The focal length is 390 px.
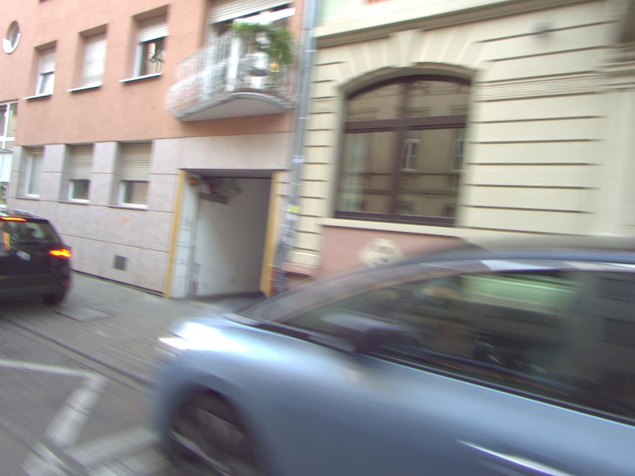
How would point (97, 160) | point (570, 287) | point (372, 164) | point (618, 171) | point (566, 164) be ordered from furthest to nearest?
point (97, 160), point (372, 164), point (566, 164), point (618, 171), point (570, 287)

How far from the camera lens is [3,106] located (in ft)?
38.9

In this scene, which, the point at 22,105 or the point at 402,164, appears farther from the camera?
the point at 22,105

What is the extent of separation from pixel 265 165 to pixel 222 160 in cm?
98

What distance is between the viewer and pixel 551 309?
4.92 ft

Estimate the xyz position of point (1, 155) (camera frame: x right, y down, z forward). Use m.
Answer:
(-9.51, -2.38, 11.33)

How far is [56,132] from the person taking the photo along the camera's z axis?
9.81 m

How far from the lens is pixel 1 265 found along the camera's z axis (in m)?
5.07

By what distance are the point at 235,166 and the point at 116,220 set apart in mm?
3430

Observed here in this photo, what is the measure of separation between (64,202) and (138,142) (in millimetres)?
2725

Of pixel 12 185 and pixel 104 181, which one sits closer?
pixel 104 181

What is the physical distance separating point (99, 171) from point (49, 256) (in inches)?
152

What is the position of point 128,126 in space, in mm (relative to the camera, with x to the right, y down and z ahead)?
(-4145, -2348, 8411)

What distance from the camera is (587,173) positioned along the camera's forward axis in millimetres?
4543

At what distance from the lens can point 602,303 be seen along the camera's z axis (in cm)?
130

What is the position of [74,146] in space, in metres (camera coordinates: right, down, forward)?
(-6.22, -2.24, 9.76)

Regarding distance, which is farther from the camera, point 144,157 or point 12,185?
point 12,185

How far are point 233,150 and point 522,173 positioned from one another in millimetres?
4513

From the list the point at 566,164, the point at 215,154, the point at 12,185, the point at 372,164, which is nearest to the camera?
the point at 566,164

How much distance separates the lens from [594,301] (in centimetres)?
131

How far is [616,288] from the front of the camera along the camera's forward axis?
4.40 ft

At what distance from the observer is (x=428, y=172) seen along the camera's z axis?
10.9 metres

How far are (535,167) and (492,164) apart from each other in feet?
1.55
